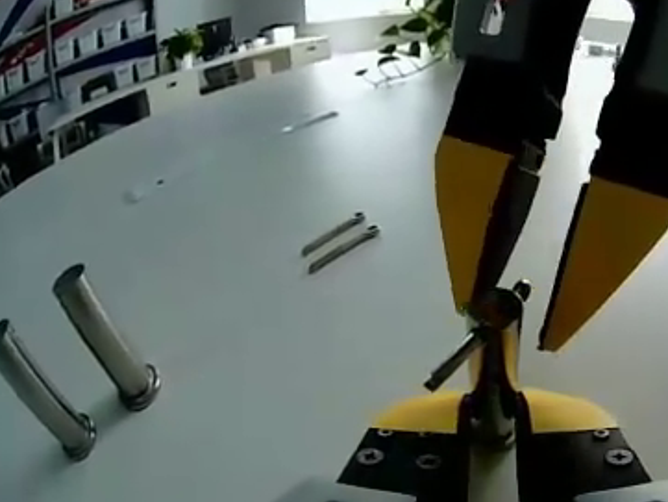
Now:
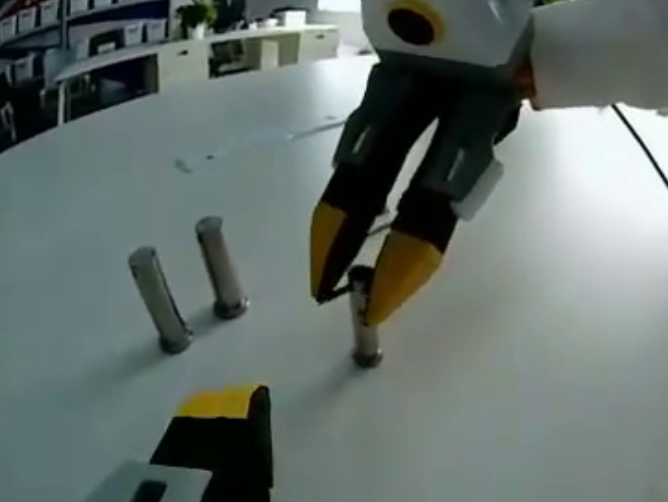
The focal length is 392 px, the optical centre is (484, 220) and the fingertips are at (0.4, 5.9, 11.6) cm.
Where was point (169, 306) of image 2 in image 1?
[51, 399]
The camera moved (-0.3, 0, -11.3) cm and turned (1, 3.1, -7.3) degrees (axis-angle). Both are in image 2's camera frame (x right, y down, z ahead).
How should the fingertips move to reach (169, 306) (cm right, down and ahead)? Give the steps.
Same point in image 1: (51, 399)
Lens distortion: too large to triangulate
Estimated depth ≈ 16.7 cm
Right of the camera ≈ -18.1 cm
Down from the camera ≈ 5.0 cm
Offset = (right, down, depth) − fingertips = (-18.1, 5.0, 16.7) − (0.4, 5.9, 11.6) = (-18.5, -0.9, 5.1) cm
Between the fingers? no
